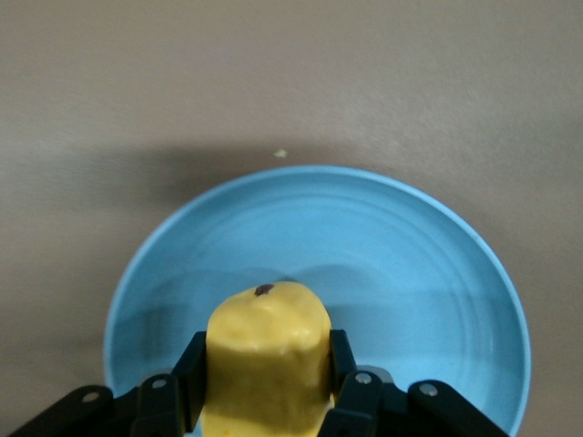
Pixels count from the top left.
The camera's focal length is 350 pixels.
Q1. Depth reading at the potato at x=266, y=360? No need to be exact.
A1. Approximately 13 centimetres.

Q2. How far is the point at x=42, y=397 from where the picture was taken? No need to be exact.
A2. Approximately 20 centimetres.

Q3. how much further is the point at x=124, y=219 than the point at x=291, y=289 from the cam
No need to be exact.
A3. Approximately 3 centimetres.

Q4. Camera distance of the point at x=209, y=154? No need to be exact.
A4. Approximately 17 centimetres.

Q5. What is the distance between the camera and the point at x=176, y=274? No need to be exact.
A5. Approximately 17 centimetres.

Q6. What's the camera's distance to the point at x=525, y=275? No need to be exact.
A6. Approximately 18 centimetres.

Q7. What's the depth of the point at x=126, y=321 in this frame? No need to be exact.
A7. Approximately 17 centimetres.

